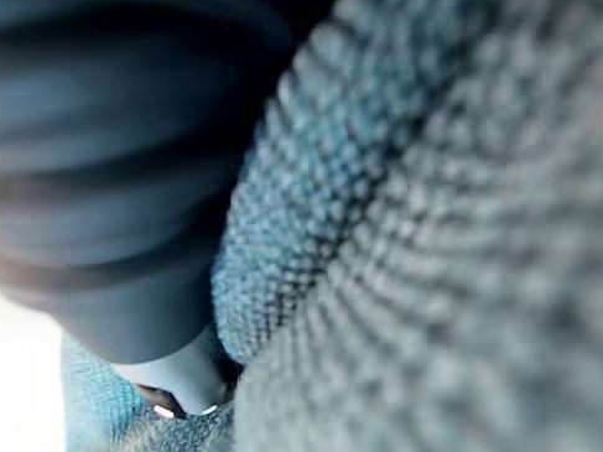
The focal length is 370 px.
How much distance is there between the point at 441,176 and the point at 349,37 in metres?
0.022

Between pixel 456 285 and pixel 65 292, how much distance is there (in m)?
0.078

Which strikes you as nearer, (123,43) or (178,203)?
(123,43)

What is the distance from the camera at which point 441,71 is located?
5.0cm

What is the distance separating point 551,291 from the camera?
0.038m

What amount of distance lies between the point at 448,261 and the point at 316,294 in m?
0.027

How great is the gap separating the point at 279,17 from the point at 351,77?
1.2 cm

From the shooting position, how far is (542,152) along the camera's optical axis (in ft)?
0.142

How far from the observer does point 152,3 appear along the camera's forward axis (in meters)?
0.044

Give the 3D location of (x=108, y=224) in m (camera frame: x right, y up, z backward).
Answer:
(-0.035, 0.000, -0.068)

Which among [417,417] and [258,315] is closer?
[417,417]

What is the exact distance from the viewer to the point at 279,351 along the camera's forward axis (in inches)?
2.76

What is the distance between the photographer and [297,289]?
69mm

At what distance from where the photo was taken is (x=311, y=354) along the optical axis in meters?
0.061

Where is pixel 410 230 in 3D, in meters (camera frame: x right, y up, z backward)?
(0.015, -0.001, -0.053)

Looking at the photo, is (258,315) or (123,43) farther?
(258,315)

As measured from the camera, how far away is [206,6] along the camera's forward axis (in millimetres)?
45

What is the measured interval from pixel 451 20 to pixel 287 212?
0.113ft

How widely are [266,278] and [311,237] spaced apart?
1.3cm

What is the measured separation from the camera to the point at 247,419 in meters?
0.071

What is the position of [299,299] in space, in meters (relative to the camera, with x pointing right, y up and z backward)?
(0.000, -0.014, -0.070)
